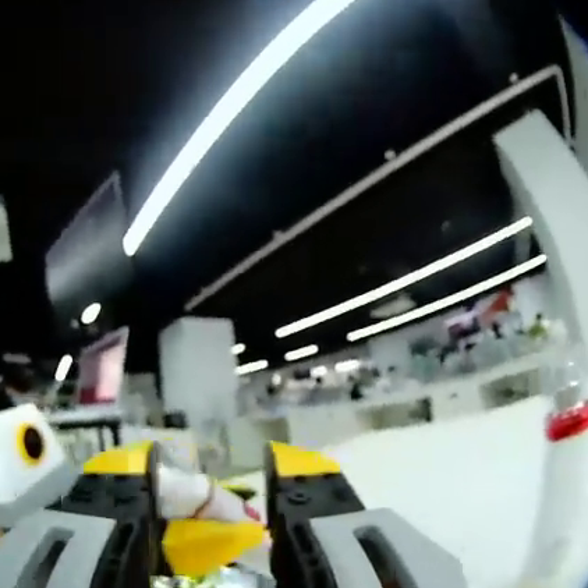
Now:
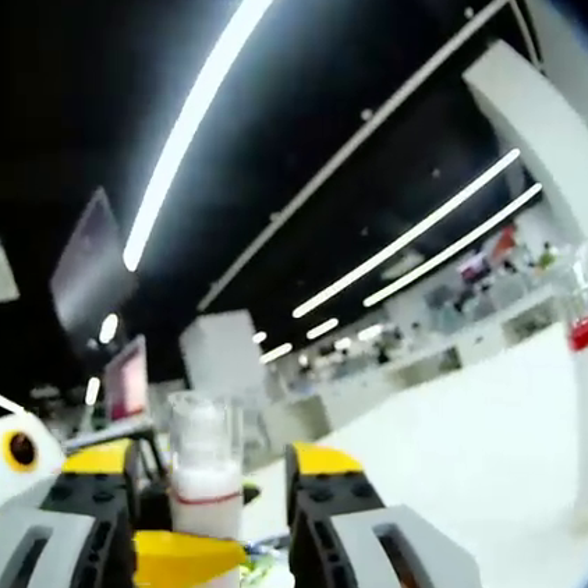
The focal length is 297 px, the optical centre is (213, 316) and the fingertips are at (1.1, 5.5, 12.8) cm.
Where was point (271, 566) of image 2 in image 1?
[220, 582]
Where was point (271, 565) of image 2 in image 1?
[220, 581]
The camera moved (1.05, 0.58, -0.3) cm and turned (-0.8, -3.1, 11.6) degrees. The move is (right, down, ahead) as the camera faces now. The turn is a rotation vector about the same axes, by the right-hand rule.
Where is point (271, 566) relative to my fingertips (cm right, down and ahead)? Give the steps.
Match in image 1: (220, 582)
Lens distortion: too large to triangulate
Estimated depth ≈ 19.9 cm
Right of the camera ≈ 5.3 cm
Down from the camera ≈ 23.3 cm
From the fingertips = (right, down, depth) − fingertips = (5.3, 23.3, 19.9) − (1.1, 5.5, 12.8) = (4.2, 17.8, 7.1) cm
Between the fingers? no
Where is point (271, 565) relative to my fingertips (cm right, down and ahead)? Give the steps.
Match in image 1: (220, 581)
Lens distortion: too large to triangulate
Estimated depth ≈ 20.0 cm
Right of the camera ≈ 5.3 cm
Down from the camera ≈ 23.2 cm
From the fingertips = (right, down, depth) − fingertips = (5.3, 23.2, 20.0) − (1.1, 5.5, 12.8) = (4.2, 17.7, 7.2) cm
Between the fingers? no
